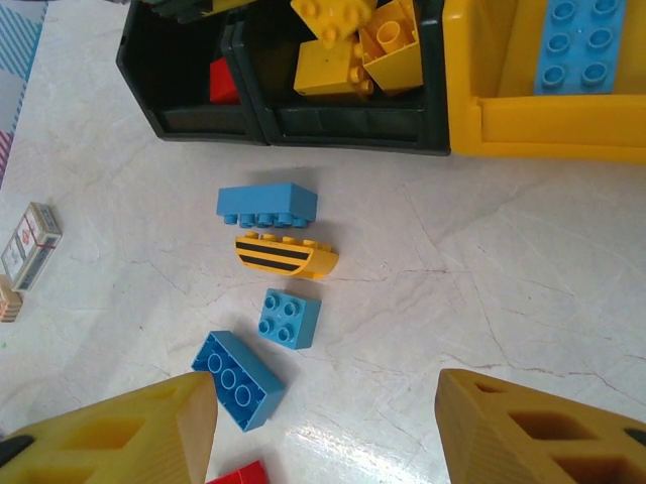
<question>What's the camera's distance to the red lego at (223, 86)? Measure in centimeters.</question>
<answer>28.9 centimeters</answer>
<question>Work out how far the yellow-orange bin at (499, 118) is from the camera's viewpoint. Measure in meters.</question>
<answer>0.178 meters</answer>
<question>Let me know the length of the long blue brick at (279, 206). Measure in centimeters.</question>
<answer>7.0 centimeters</answer>
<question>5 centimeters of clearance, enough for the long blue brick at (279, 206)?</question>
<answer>yes</answer>
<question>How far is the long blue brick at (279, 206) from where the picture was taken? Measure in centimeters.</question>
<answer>25.1 centimeters</answer>
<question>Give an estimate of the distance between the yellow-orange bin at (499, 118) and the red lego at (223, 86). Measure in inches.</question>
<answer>7.7 inches</answer>
